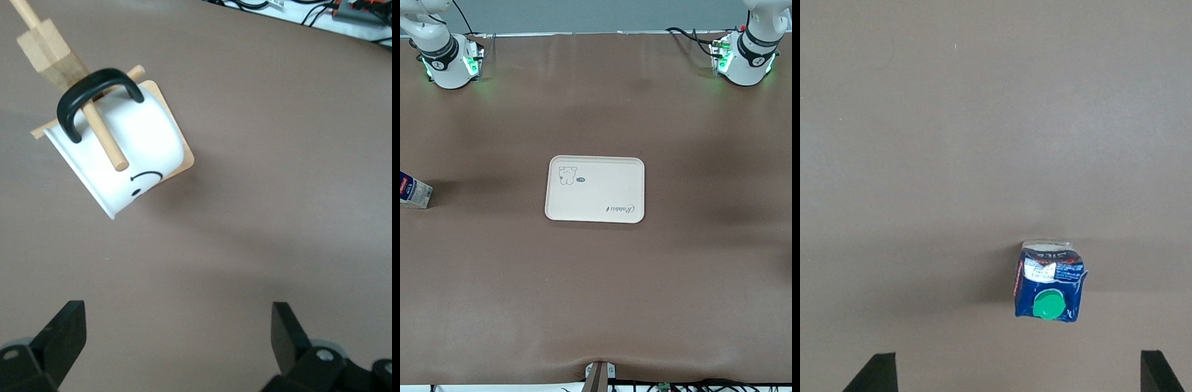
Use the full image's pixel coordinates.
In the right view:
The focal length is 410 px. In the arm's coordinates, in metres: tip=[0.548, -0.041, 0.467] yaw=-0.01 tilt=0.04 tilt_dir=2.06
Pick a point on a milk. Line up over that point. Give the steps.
Milk: pixel (1049, 284)
Where the gripper would land: (1042, 222)
Offset right in the image ≈ 0.010 m
Offset up in the image ≈ -0.043 m
Image right, in the arm's axes = (cos(yaw), sin(yaw)) = (cos(-0.01), sin(-0.01)) = (1.000, -0.010)
Image up, in the arm's axes = (-sin(yaw), cos(yaw)) = (0.010, 1.000)
Move = offset right * image right + offset up * image up = 0.010 * (1.000, -0.010) + (-0.043) * (0.010, 1.000) = (0.010, -0.043) m
Goal = tip + move = (0.548, -0.041) + (0.010, -0.043) = (0.558, -0.084) m
Length of the move = sqrt(0.010^2 + (-0.043)^2) = 0.044 m
Lined up already (within 0.02 m)? 0.044 >= 0.02, so no
